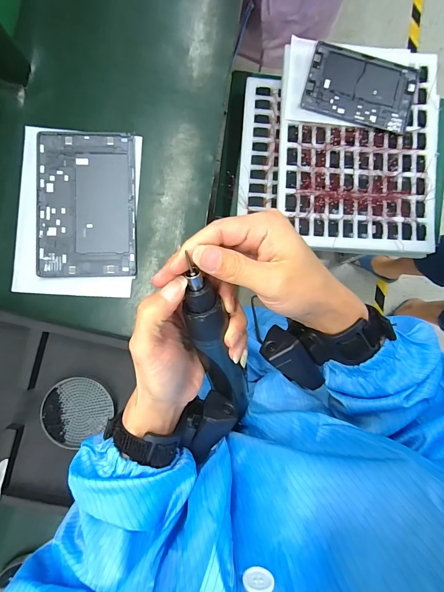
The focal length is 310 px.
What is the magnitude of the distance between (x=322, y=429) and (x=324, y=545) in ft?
0.26

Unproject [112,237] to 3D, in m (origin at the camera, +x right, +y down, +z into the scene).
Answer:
(-0.191, -0.103, 0.547)

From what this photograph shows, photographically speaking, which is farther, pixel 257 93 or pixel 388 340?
pixel 257 93

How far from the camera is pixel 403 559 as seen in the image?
165mm

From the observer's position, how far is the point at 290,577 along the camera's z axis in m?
0.20

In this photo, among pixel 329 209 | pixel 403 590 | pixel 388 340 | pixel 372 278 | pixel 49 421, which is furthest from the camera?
pixel 372 278

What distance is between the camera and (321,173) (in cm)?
74.4

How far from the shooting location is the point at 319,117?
74.1 cm

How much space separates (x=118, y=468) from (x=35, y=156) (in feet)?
1.79

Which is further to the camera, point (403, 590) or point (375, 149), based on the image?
point (375, 149)

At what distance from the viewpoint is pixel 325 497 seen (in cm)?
20.5

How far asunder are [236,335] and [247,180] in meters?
0.60

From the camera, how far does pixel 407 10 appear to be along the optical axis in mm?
1373

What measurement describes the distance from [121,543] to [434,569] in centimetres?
20.5

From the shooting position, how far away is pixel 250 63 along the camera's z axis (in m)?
1.02

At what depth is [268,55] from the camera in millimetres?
983

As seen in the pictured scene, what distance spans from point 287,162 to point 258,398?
0.60 meters

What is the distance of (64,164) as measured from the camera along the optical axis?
21.75 inches

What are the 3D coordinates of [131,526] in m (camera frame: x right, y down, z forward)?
(-0.068, 0.174, 0.236)

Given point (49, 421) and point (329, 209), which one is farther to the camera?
point (329, 209)

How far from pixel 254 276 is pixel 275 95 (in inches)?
30.04

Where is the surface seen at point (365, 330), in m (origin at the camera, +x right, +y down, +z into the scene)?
(0.111, 0.026, 0.242)

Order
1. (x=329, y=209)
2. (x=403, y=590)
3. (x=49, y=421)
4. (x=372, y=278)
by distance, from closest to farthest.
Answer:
1. (x=403, y=590)
2. (x=49, y=421)
3. (x=329, y=209)
4. (x=372, y=278)
